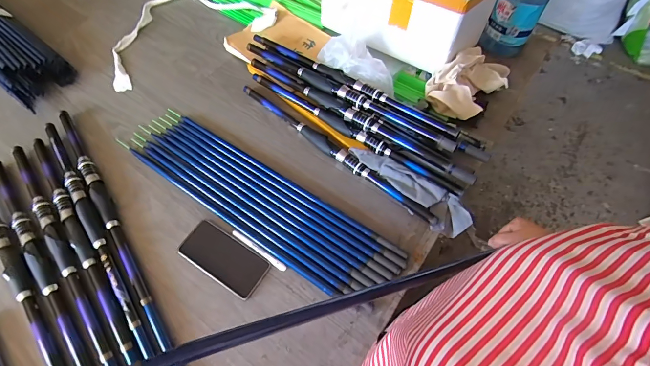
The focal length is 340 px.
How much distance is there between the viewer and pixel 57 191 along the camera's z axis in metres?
0.659

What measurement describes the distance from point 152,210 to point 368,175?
0.425 meters

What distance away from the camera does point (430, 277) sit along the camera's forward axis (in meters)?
0.415

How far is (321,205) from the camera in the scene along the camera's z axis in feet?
2.141

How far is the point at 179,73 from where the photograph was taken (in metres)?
0.858

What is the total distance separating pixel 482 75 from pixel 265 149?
0.506 m

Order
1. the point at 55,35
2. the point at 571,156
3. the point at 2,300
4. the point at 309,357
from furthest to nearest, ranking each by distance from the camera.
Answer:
the point at 571,156
the point at 55,35
the point at 2,300
the point at 309,357

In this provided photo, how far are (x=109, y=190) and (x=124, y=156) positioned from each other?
0.276 ft

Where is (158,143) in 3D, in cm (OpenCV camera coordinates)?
(-36.0, -8.5, 73.3)

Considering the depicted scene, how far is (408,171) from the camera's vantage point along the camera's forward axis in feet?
2.146

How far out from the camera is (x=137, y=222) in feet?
2.117

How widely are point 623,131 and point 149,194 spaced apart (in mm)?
2143

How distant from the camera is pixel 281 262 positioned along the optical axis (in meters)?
0.595

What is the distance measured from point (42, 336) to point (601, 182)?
79.81 inches

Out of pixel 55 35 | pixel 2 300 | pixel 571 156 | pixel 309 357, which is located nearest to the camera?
pixel 309 357

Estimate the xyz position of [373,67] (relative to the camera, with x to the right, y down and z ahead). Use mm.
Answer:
(101, -242, 713)

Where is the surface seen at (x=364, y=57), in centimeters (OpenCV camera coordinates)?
(8.3, -26.5, 71.6)

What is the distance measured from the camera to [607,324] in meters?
0.202

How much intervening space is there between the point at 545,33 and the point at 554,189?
3.555ft

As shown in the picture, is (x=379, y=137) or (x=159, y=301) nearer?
(x=159, y=301)

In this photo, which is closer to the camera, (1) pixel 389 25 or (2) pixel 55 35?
(1) pixel 389 25

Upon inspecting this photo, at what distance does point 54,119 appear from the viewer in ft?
2.494

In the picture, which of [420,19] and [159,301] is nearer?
[159,301]
